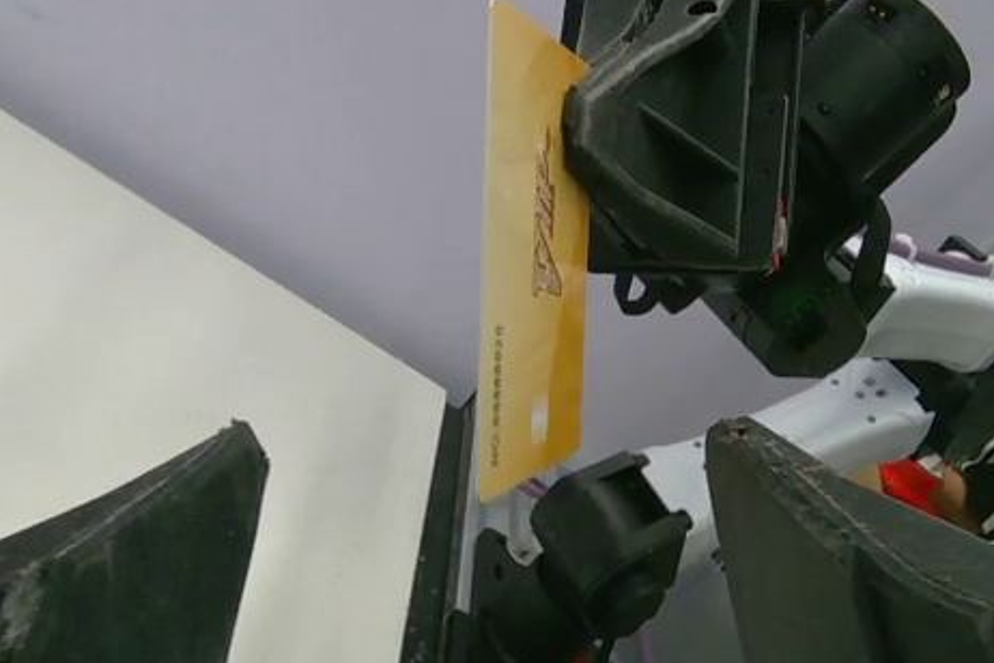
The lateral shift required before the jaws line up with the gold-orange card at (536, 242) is 1 cm to the right.
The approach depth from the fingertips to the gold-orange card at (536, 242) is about 4 cm.
